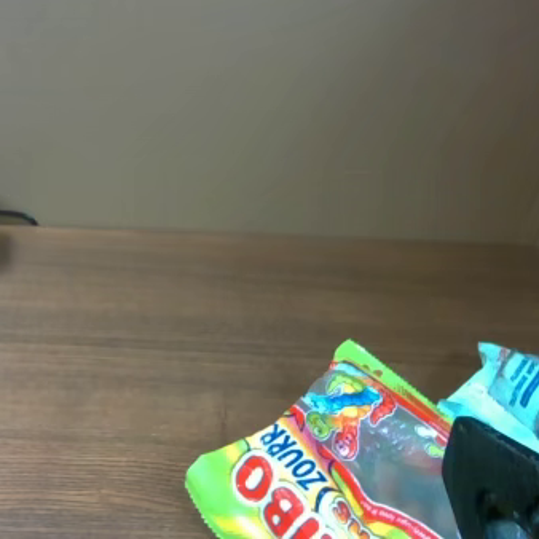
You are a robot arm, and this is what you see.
Question: Should you shift left or right to be lined up with the candy bag at (330, 476)?
Answer: right

Question: Find the distance between the candy bag at (330, 476) and the camera. Answer in centimetres.
Answer: 25.9 centimetres

Question: Find how much the candy bag at (330, 476) is above or below the end effector axis, per the wrist camera. Answer in centimetres.
Answer: 14.0 centimetres down

